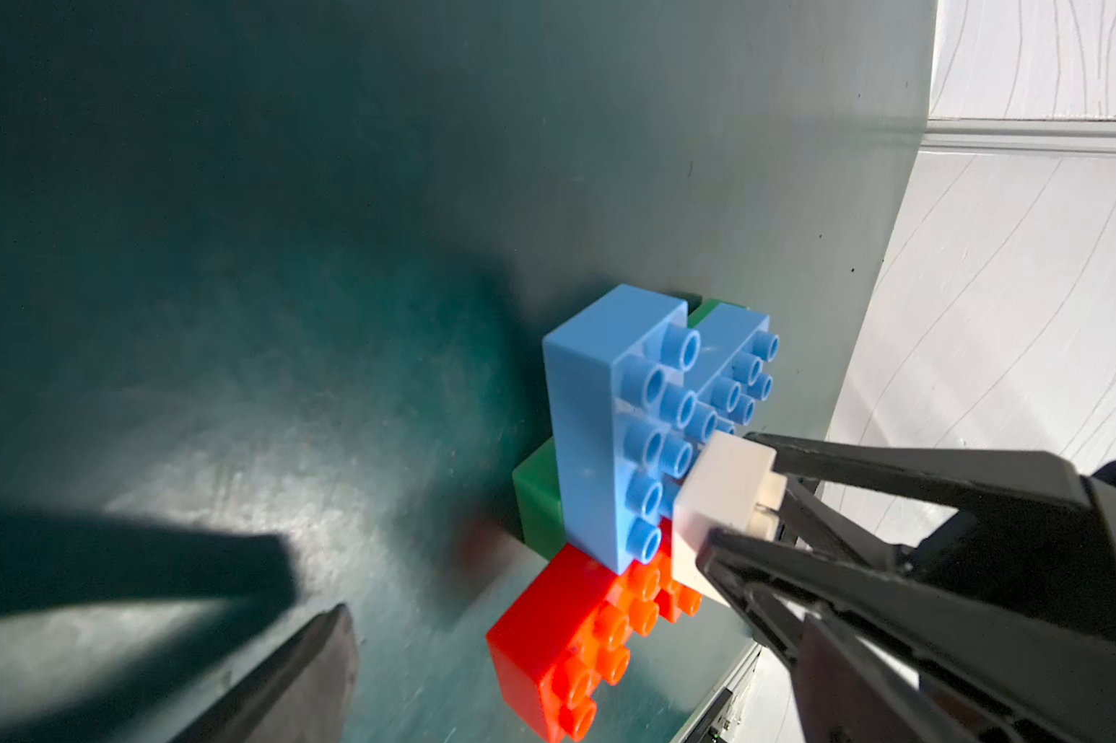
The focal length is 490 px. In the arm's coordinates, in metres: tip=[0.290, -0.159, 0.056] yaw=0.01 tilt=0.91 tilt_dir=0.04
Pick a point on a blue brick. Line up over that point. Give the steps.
Blue brick: pixel (624, 351)
Going straight down, the gripper lands at: (431, 539)
Offset right in the picture ~ 0.030 m
Offset up in the picture ~ 0.047 m
Picture right, in the arm's axes = (cos(yaw), sin(yaw)) = (cos(0.01), sin(0.01)) = (1.000, 0.010)
Picture up, in the arm's axes = (-sin(yaw), cos(yaw)) = (-0.010, 1.000)
Move = offset right * picture right + offset up * picture up = 0.030 * (1.000, 0.010) + 0.047 * (-0.010, 1.000) = (0.030, 0.047) m
New position = tip + move = (0.290, -0.159) + (0.030, 0.047) = (0.320, -0.112) m
Length of the move = sqrt(0.030**2 + 0.047**2) = 0.056 m
Lined up before moving (within 0.02 m)? 0.056 >= 0.02, so no
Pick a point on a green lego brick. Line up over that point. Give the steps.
Green lego brick: pixel (538, 474)
Going straight down, the gripper lands at: (431, 539)
Offset right in the picture ~ 0.033 m
Offset up in the picture ~ 0.003 m
Picture right, in the arm's axes = (cos(yaw), sin(yaw)) = (cos(0.01), sin(0.01)) = (1.000, 0.010)
Picture up, in the arm's axes = (-sin(yaw), cos(yaw)) = (-0.010, 1.000)
Move = offset right * picture right + offset up * picture up = 0.033 * (1.000, 0.010) + 0.003 * (-0.010, 1.000) = (0.033, 0.003) m
New position = tip + move = (0.290, -0.159) + (0.033, 0.003) = (0.323, -0.156) m
Length of the move = sqrt(0.033**2 + 0.003**2) = 0.033 m
Lined up before moving (within 0.02 m)? 0.033 >= 0.02, so no
